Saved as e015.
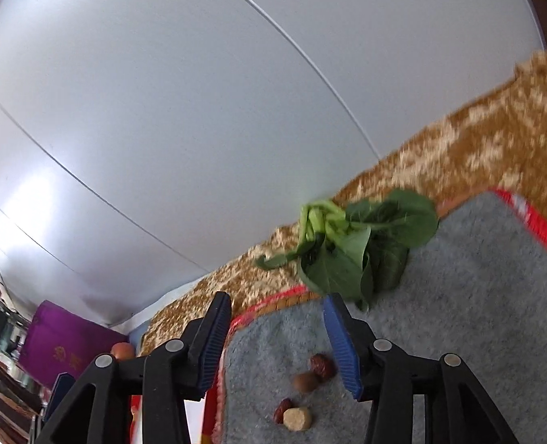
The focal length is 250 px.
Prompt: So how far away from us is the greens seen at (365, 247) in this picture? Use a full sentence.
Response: The image puts the greens seen at (365, 247) at a depth of 7.7 inches.

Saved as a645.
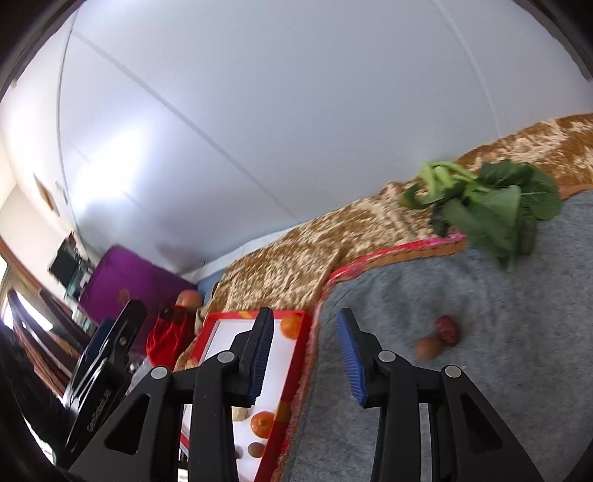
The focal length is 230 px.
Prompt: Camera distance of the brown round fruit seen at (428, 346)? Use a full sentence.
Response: The estimated depth of the brown round fruit seen at (428, 346) from the camera is 6.3 inches.

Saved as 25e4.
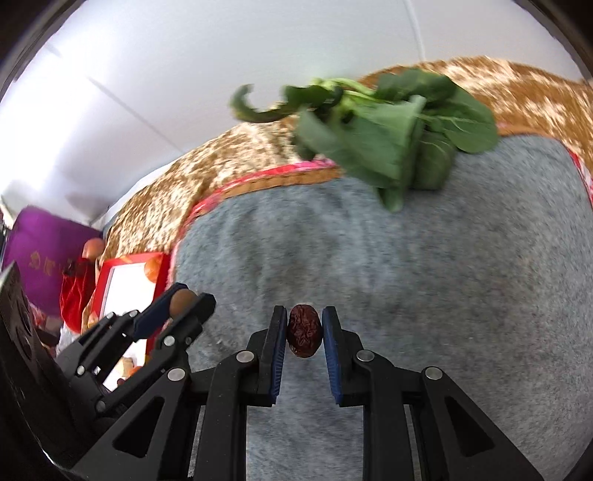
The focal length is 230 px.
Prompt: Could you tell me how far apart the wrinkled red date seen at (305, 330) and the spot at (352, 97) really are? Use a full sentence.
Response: distance from the wrinkled red date seen at (305, 330) to the spot at (352, 97) is roughly 7.5 inches

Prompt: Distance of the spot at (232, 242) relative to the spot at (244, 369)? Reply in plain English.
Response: Straight-line distance, the spot at (244, 369) to the spot at (232, 242): 5.4 inches.

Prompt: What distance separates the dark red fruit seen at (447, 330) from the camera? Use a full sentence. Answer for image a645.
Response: From where the picture was taken, the dark red fruit seen at (447, 330) is about 6.3 inches away.

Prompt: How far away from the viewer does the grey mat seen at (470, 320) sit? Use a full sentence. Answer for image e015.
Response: Measured from the camera, the grey mat seen at (470, 320) is 5.5 inches away.

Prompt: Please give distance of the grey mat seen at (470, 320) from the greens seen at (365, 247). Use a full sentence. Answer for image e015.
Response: As the crow flies, the grey mat seen at (470, 320) to the greens seen at (365, 247) is 4.4 inches.

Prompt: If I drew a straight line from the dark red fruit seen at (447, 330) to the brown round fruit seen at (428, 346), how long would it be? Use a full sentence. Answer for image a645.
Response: distance from the dark red fruit seen at (447, 330) to the brown round fruit seen at (428, 346) is roughly 0.9 inches

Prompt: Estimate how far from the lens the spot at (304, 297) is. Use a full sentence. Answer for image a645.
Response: The spot at (304, 297) has a depth from the camera of 12.5 inches.

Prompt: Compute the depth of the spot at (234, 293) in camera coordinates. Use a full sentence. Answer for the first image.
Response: In camera coordinates, the spot at (234, 293) has a depth of 15.5 inches.

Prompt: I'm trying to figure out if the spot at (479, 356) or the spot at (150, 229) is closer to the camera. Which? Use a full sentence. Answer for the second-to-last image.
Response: Looking at the spot at (479, 356) and the spot at (150, 229), what sits nearer the lens is the spot at (479, 356).

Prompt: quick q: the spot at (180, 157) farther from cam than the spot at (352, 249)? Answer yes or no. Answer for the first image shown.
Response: yes

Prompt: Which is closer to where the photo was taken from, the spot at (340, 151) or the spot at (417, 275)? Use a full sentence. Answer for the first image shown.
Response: Comparing the spot at (340, 151) with the spot at (417, 275), the nearer to the camera is the spot at (417, 275).

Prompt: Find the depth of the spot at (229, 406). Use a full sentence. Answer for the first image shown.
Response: The image puts the spot at (229, 406) at a depth of 9.8 inches.

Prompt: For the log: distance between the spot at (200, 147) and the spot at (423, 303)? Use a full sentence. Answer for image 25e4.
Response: Taking depth into account, the spot at (200, 147) and the spot at (423, 303) are 14.3 inches apart.

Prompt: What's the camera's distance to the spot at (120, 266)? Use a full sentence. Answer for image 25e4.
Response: From where the picture was taken, the spot at (120, 266) is about 12.3 inches away.

